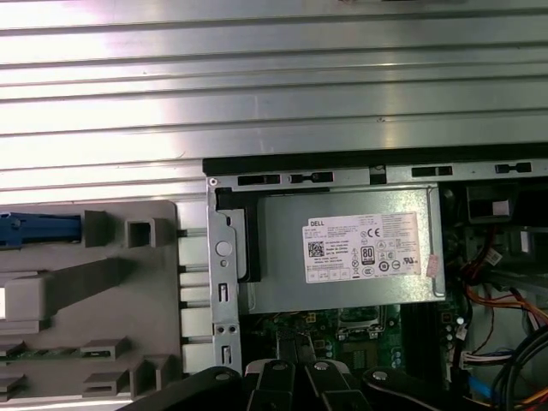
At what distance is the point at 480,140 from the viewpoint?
0.39 meters

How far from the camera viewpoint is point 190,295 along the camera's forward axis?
1.228 feet

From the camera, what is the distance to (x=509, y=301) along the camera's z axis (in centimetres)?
32.6

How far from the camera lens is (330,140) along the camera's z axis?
1.261 ft

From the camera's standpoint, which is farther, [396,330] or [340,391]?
[396,330]

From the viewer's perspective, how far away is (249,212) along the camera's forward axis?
0.689 feet

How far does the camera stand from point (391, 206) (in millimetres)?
224

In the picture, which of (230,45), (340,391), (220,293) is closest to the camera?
(340,391)

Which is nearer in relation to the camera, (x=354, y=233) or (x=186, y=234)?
(x=354, y=233)

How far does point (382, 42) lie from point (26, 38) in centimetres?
40.6

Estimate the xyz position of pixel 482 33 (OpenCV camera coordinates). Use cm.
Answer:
(24.4, -20.6, 39.2)

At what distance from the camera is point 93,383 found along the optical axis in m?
0.34

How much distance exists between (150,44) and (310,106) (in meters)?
0.20

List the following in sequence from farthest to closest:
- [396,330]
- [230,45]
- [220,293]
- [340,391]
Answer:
[230,45] → [396,330] → [220,293] → [340,391]

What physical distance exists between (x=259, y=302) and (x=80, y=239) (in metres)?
0.22

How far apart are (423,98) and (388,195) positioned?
0.23m

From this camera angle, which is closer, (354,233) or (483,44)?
(354,233)

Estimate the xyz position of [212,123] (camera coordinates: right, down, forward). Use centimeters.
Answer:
(-6.9, -9.7, 38.2)

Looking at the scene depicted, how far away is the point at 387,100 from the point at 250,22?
0.593ft

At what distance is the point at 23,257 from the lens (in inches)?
14.29

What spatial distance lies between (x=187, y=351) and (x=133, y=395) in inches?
2.59

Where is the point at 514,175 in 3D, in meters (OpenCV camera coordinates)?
(0.156, -0.022, 0.218)

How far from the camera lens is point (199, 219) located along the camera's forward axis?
1.240ft
